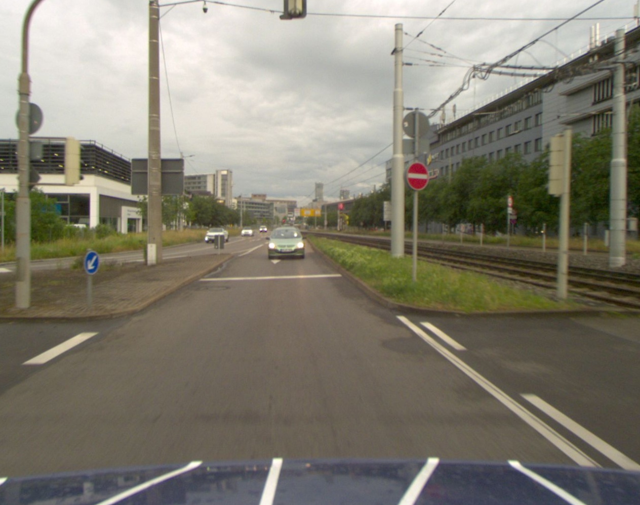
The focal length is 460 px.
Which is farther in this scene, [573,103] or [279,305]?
[573,103]

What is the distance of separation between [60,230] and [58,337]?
32.8 metres

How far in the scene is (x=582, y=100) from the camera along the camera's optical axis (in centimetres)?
5595

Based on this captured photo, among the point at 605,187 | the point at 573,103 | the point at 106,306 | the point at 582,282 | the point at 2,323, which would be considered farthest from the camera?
the point at 573,103

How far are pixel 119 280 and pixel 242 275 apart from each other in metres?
4.06

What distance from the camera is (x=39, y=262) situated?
2450 centimetres

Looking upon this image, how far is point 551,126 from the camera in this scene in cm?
6161

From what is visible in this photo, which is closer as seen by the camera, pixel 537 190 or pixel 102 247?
pixel 102 247

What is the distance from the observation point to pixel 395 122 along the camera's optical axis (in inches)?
667

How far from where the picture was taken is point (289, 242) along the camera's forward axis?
22.5 metres

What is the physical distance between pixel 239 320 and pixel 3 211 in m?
28.6

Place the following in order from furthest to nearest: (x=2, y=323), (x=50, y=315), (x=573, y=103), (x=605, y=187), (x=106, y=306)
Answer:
(x=573, y=103)
(x=605, y=187)
(x=106, y=306)
(x=50, y=315)
(x=2, y=323)

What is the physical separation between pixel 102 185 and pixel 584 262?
187 feet

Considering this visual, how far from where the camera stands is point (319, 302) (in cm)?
993

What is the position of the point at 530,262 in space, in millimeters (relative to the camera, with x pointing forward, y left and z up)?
(22456, -9543, -425)

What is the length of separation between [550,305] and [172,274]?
439 inches

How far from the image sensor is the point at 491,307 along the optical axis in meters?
8.01

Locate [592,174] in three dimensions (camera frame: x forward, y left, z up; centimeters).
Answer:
(3589, -1976, 587)

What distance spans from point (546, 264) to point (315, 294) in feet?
47.6

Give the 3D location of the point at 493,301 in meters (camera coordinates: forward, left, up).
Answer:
(8.50, -2.97, -0.84)

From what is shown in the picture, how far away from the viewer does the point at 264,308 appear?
937 centimetres

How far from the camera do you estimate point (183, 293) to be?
1162 cm

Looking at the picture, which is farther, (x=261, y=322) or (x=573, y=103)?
(x=573, y=103)
